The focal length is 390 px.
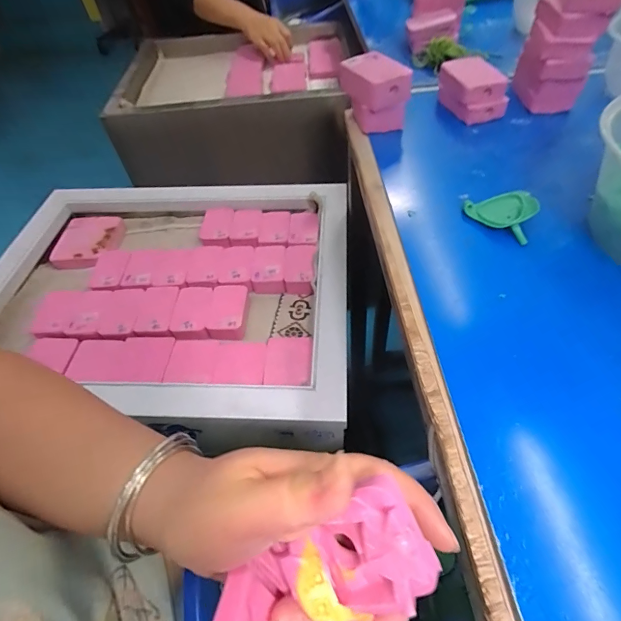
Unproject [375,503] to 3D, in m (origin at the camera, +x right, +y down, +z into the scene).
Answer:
(0.026, 0.077, 0.153)

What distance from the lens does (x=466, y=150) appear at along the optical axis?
382 mm

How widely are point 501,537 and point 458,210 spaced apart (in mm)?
246

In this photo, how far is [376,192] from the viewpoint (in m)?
0.36

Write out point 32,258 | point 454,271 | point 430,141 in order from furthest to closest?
point 32,258, point 430,141, point 454,271

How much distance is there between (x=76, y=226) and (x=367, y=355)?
2.125 ft

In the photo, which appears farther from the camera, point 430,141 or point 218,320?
point 218,320

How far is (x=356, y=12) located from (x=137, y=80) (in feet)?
1.76

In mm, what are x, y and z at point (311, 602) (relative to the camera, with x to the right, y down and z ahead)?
(0, 120, 158)

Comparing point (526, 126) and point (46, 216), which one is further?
point (46, 216)

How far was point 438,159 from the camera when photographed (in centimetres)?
37.4

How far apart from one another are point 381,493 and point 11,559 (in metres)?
0.17

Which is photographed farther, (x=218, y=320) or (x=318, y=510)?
(x=218, y=320)

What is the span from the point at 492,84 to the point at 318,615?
461mm

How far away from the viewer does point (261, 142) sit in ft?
2.61

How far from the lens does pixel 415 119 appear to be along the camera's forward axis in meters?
0.42

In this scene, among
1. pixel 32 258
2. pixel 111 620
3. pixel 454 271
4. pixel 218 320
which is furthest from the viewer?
pixel 32 258

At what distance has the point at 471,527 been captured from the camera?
0.19 meters

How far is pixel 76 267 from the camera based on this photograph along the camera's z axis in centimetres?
59.6

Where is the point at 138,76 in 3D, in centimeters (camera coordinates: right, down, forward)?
(-41.5, -56.4, 93.0)

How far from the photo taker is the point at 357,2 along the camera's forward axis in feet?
2.56

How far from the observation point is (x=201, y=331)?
19.23 inches

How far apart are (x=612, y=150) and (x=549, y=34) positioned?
0.18m
